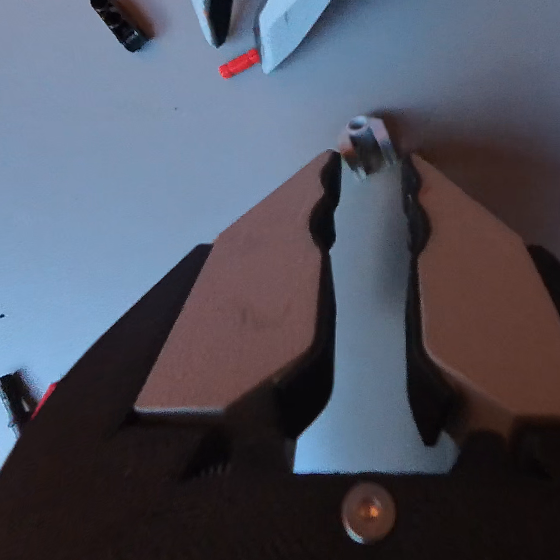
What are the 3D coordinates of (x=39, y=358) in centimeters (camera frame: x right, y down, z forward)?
(-8.3, 2.5, 19.2)

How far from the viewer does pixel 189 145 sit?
6.53 inches

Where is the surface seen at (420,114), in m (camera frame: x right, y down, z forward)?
(0.048, -0.057, 0.141)

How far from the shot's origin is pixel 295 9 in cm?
12.0

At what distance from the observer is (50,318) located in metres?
0.189

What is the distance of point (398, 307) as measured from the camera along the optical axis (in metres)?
0.152

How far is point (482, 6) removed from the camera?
0.129 meters

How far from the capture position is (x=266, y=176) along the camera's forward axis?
0.159 meters

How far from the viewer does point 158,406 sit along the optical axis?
0.241 feet

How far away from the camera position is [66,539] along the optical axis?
6.3 centimetres

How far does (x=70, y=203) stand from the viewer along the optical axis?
0.595 feet

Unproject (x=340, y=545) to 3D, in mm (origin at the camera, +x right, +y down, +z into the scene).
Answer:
(7, 27, 53)
